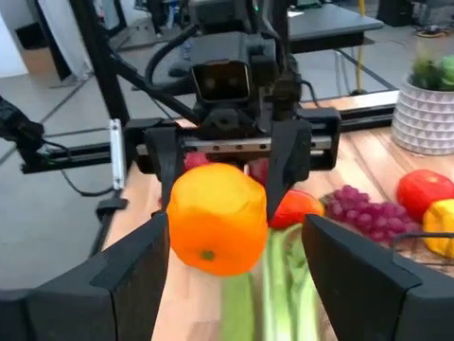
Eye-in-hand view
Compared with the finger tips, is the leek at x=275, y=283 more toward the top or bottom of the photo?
bottom
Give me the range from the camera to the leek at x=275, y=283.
approximately 14.6 inches
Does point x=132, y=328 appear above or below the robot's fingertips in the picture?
below
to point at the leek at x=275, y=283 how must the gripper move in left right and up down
2.6 inches right, then 7.9 inches down
